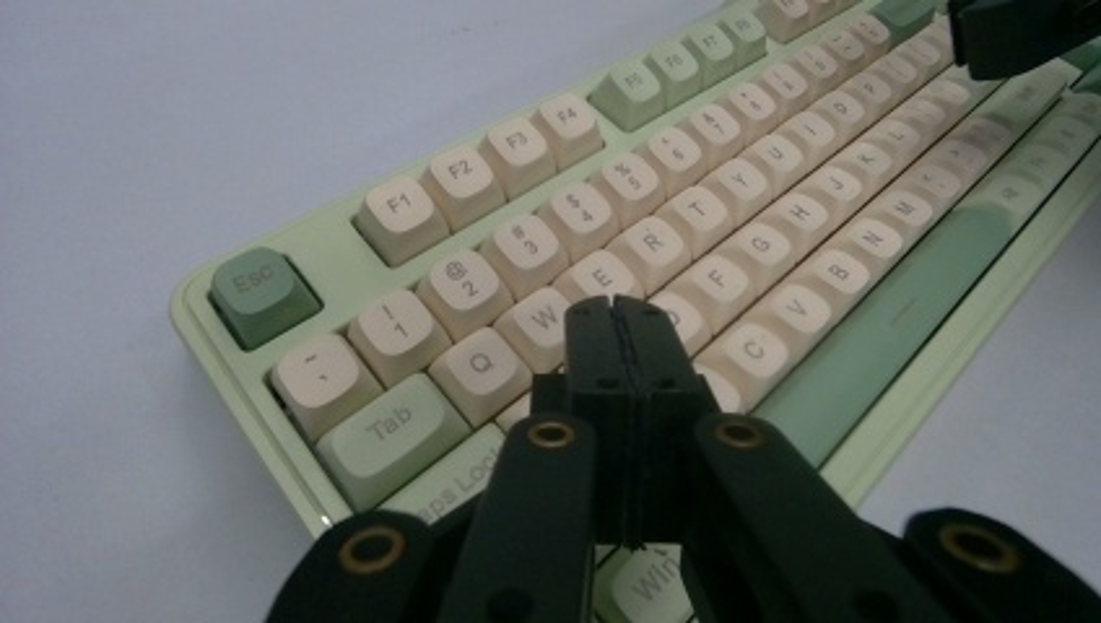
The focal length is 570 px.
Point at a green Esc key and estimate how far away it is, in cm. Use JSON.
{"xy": [266, 302], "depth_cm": 12.4}
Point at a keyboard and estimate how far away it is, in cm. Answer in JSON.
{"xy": [777, 180], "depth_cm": 17.0}
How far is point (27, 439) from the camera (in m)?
0.140
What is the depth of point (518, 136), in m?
0.157
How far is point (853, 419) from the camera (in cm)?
13.0
